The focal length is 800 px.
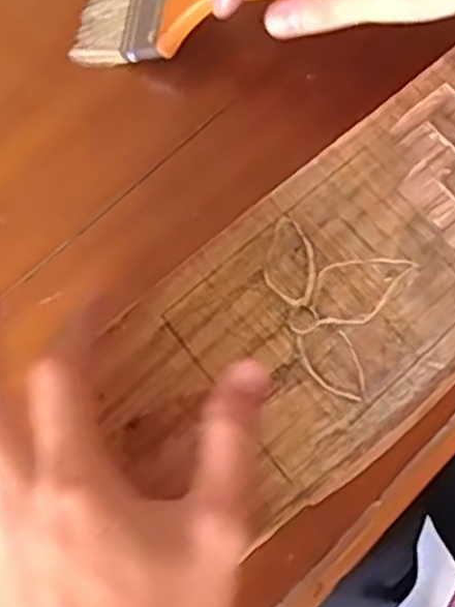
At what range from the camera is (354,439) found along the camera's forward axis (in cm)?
34.7

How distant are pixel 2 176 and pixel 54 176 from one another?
0.090ft

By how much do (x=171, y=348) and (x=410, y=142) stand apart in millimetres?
149

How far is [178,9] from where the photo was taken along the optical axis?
0.42 metres

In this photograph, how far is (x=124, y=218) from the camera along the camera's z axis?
1.387ft

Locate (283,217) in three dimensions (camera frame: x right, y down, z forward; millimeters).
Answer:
(26, -40, 375)

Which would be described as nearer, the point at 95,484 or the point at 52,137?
the point at 95,484

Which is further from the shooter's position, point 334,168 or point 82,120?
point 82,120

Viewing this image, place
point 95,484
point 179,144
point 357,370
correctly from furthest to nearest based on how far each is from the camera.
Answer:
point 179,144 > point 357,370 > point 95,484

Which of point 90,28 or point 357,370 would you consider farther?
point 90,28

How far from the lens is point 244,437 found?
0.31 meters

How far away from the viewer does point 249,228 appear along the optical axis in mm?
376

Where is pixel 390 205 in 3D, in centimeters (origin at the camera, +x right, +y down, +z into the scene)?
(7.6, -4.6, 37.0)

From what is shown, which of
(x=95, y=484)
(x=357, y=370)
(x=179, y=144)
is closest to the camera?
(x=95, y=484)

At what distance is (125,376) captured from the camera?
0.36m

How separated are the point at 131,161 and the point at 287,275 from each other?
12.4 cm

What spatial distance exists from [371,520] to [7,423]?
170 mm

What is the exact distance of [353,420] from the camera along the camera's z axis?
0.35 metres

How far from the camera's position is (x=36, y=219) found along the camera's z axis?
1.419 ft

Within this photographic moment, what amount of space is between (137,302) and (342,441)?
0.368 ft

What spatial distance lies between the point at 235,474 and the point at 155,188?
176mm

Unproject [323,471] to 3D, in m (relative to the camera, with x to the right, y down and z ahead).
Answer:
(0.041, 0.070, 0.346)

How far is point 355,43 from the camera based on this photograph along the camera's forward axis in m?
0.43
